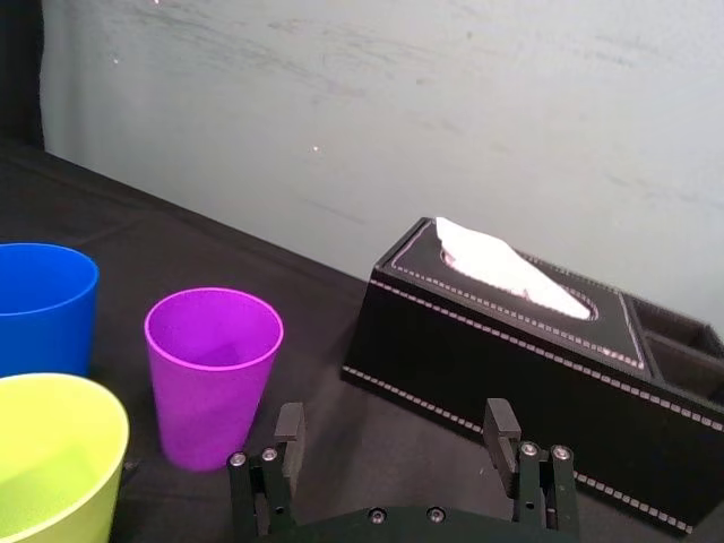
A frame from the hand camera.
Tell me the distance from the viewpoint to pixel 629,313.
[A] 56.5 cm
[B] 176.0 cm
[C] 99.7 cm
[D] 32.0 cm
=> D
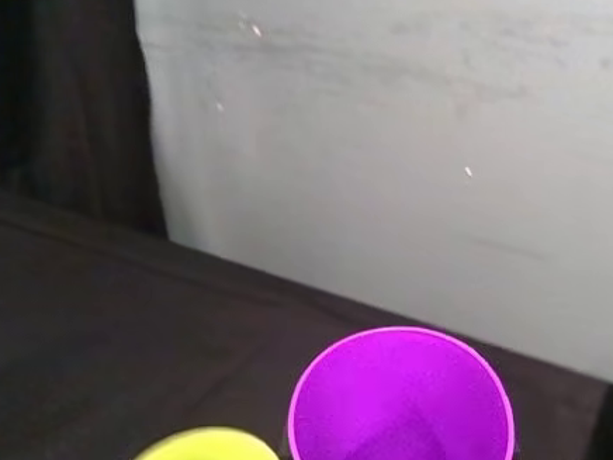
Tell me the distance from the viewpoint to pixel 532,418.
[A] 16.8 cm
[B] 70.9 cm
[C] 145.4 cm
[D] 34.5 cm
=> D
